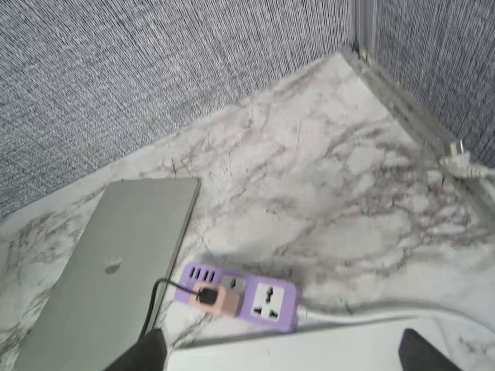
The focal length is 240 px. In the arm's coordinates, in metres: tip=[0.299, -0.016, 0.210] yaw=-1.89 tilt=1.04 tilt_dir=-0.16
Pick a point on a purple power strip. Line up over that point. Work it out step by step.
Purple power strip: at (269, 296)
Spot straight below the gripper: (332, 360)
Offset right in the picture ~ -0.065 m
Offset up in the picture ~ 0.059 m
Picture right, in the arm's axes = (cos(yaw), sin(yaw)) = (cos(-1.89), sin(-1.89)) = (-0.314, -0.949)
Picture up, in the arm's axes = (-sin(yaw), cos(yaw)) = (0.949, -0.314)
Move = offset right * picture right + offset up * picture up = -0.065 * (-0.314, -0.949) + 0.059 * (0.949, -0.314) = (0.076, 0.043) m
Goal = tip + move = (0.299, -0.016) + (0.076, 0.043) = (0.375, 0.027) m
Distance to move = sqrt(0.076**2 + 0.043**2) = 0.087 m
Lined up before the move (within 0.02 m)? 0.087 >= 0.02, so no
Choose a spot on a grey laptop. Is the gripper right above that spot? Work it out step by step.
Grey laptop: at (87, 327)
Spot straight below the gripper: (332, 360)
Offset right in the picture ~ -0.344 m
Offset up in the picture ~ 0.036 m
Picture right, in the arm's axes = (cos(yaw), sin(yaw)) = (cos(-1.89), sin(-1.89)) = (-0.314, -0.949)
Picture up, in the arm's axes = (-sin(yaw), cos(yaw)) = (0.949, -0.314)
Move = offset right * picture right + offset up * picture up = -0.344 * (-0.314, -0.949) + 0.036 * (0.949, -0.314) = (0.142, 0.315) m
Goal = tip + move = (0.299, -0.016) + (0.142, 0.315) = (0.441, 0.299) m
Distance to move = sqrt(0.142**2 + 0.315**2) = 0.346 m
Lined up (within 0.02 m)? 0.346 >= 0.02, so no
